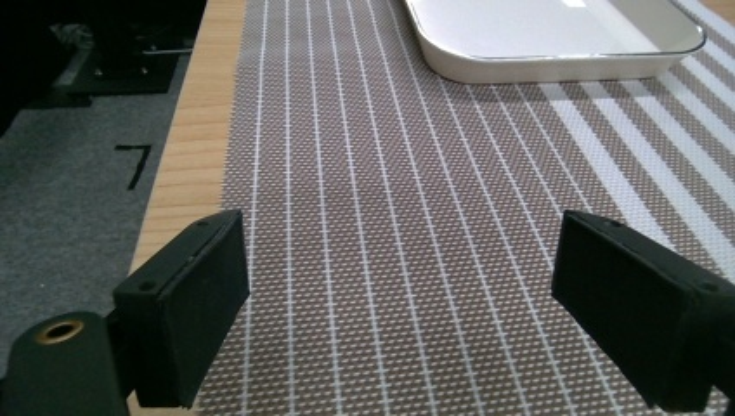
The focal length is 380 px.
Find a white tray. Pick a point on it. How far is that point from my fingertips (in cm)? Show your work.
Where the fingertips would meet: pixel (399, 233), depth ≈ 11.4 cm
White tray: pixel (493, 40), depth ≈ 21.2 cm
Forward = object depth - fingertip depth = 21.2 - 11.4 = 9.8 cm
Right of the fingertips ≈ 6.2 cm
Down from the fingertips ≈ -10.2 cm
Straight-line distance = sqrt(forward^2 + right^2 + down^2) = sqrt(9.8^2 + 6.2^2 + (-10.2)^2) = 15.4 cm
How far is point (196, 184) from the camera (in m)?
0.144
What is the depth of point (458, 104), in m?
0.178
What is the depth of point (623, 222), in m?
0.141
